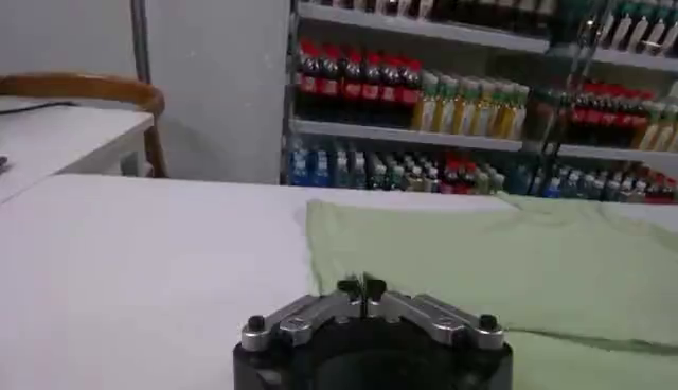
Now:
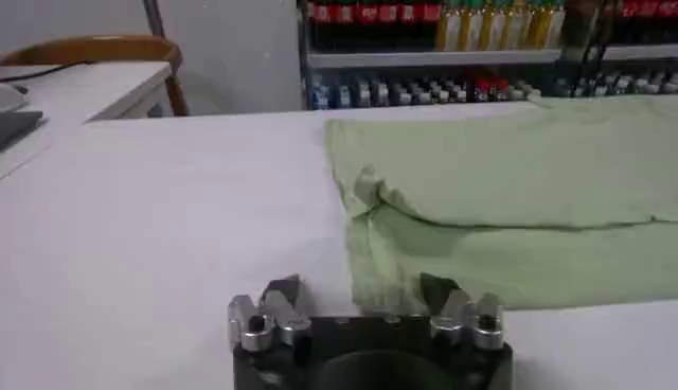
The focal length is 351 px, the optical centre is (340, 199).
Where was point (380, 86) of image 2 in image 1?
[357, 155]
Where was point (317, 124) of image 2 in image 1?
[298, 202]
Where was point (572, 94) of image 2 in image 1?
[532, 183]
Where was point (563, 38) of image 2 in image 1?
[524, 132]
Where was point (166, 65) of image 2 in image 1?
[149, 117]
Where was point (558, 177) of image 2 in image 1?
[528, 284]
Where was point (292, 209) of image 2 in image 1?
[268, 301]
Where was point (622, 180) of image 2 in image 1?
[585, 292]
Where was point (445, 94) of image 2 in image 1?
[418, 170]
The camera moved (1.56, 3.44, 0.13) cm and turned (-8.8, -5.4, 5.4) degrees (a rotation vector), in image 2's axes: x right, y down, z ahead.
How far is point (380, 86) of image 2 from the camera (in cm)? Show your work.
Match in image 1: (357, 155)
Lens distortion: small
With the camera's turn undone = (357, 155) rotated by (8.8, 5.4, -5.4) degrees = (384, 95)
Parallax in y = 95 − 86 = 9 px, too small to triangulate
Depth by eye ≈ 128.4 cm
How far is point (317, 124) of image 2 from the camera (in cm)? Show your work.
Match in image 1: (298, 202)
Lens distortion: small
With the camera's turn undone = (298, 202) rotated by (8.8, 5.4, -5.4) degrees = (329, 150)
Parallax in y = 150 − 124 = 26 px
Pixels from centre = 150 − 199 = -49 px
Depth = (focal length × move down − pixels from centre × move ahead) / parallax = (351 × 3.44 − (-49) × 0.13) / 26 = (1207.44 − (-6.37)) / 26 = 1213.81 / 26 = 46.7 cm
